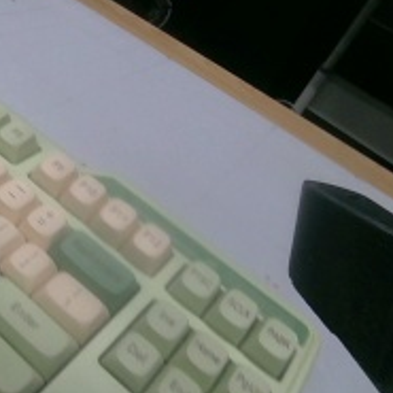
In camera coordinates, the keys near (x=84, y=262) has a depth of 7.2 inches.
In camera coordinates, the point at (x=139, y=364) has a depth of 6.5 inches.
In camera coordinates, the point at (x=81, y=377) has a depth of 6.2 inches.
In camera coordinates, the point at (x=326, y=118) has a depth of 67.4 inches.
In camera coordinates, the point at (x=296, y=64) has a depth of 66.8 inches.
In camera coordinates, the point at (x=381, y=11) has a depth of 59.4 inches.
